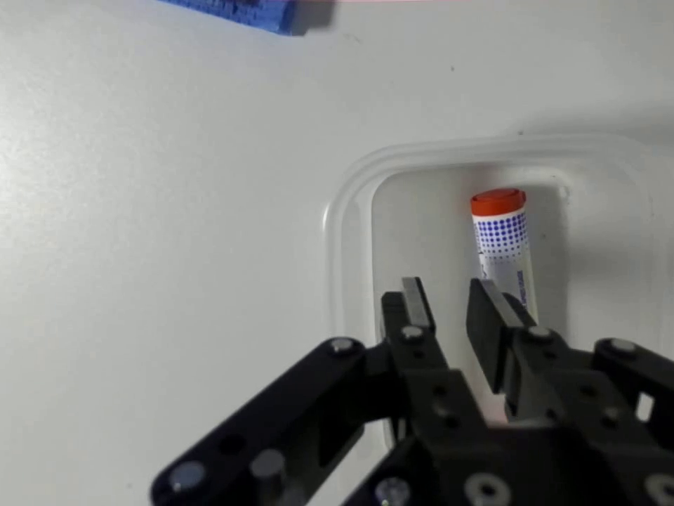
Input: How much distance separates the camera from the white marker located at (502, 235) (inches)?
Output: Roughly 7.7 in.
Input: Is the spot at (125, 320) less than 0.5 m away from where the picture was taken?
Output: Yes.
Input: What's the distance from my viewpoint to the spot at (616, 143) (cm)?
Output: Roughly 20.1 cm.
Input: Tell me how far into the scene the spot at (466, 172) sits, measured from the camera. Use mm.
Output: Roughly 209 mm.
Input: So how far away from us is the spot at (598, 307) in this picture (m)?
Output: Roughly 0.220 m.
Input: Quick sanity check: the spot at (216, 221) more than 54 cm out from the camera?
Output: No.
